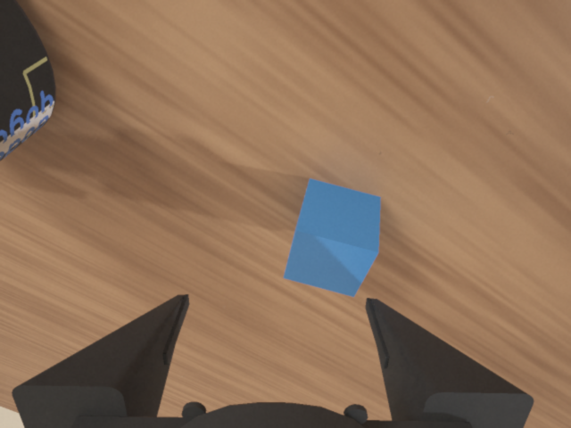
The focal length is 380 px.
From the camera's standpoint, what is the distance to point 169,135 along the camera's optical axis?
5.70 inches

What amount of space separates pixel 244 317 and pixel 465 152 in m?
0.156

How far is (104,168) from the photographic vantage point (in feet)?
0.538

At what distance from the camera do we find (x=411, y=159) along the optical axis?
131 millimetres

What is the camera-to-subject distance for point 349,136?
130 mm

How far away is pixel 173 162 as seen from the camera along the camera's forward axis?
15.4cm

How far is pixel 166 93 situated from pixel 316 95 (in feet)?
0.170

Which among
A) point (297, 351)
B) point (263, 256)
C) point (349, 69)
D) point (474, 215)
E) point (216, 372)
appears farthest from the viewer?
point (216, 372)

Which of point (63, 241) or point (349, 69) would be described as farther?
point (63, 241)

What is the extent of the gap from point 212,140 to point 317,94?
0.044 metres

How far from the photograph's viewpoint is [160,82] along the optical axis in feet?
0.426

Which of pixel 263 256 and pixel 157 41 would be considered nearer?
pixel 157 41

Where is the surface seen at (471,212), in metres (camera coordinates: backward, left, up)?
(-0.142, -0.069, 0.000)

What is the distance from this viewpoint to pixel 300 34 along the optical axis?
4.33 inches

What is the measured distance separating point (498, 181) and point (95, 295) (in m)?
0.235

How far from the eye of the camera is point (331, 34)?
4.26 inches

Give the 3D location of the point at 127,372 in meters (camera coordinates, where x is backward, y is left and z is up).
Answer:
(-0.092, 0.038, -0.038)
